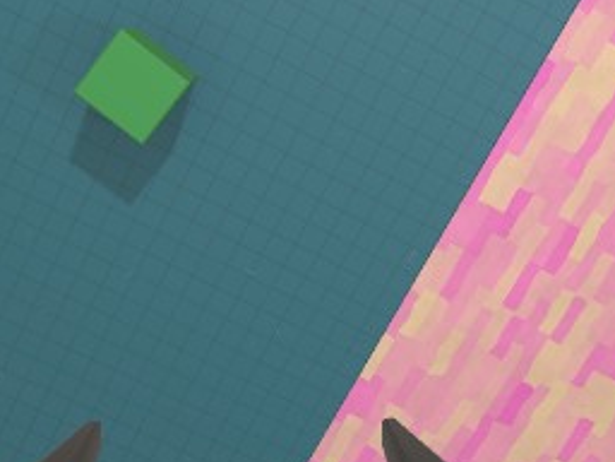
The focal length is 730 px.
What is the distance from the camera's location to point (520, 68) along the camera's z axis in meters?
0.406

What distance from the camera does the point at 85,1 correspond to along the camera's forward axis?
0.378 metres

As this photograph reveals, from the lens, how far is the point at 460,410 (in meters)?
1.229

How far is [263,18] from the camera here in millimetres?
388

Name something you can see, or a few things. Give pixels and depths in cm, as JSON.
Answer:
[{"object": "block", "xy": [135, 83], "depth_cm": 33.9}]

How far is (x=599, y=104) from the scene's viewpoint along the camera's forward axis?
1.107 meters

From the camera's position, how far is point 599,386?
1.235 metres

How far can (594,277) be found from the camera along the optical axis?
3.880 ft
